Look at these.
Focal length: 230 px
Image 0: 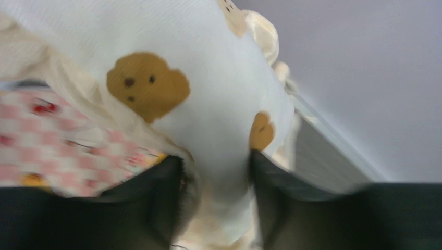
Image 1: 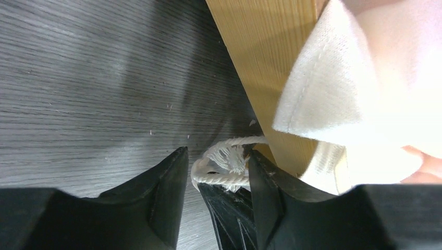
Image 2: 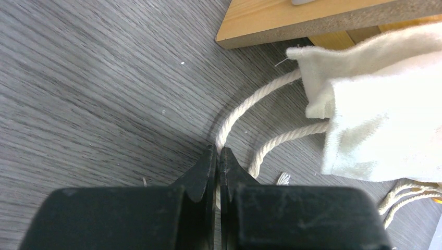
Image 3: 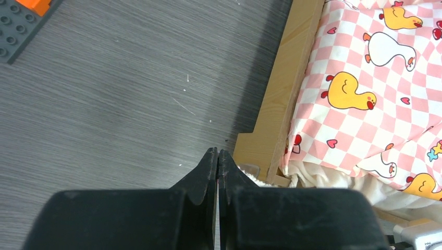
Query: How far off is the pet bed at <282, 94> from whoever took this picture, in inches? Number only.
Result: 10.0
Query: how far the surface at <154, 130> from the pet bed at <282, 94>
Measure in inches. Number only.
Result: 6.5
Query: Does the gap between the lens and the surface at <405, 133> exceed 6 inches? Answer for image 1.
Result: nope
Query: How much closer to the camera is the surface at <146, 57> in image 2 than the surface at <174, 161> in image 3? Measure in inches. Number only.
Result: 7.1
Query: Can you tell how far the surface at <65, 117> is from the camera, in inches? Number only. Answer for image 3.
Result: 10.4
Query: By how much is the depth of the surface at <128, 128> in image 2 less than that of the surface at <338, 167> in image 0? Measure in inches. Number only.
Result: 11.5
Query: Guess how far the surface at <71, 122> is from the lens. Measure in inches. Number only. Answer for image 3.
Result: 10.5
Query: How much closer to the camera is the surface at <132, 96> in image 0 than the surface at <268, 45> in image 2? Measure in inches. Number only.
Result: 2.3
